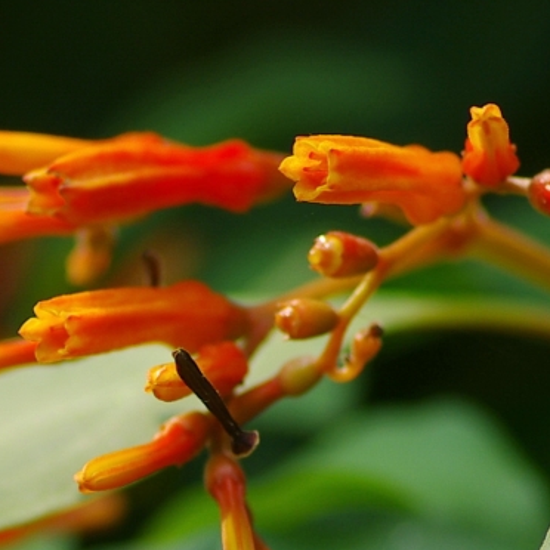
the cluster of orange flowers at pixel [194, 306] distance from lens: 123 millimetres.
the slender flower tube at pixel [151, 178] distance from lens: 131 millimetres.
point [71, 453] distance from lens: 133 millimetres.
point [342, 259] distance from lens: 119 millimetres.
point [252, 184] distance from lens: 137 millimetres.
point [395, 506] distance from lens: 171 millimetres.
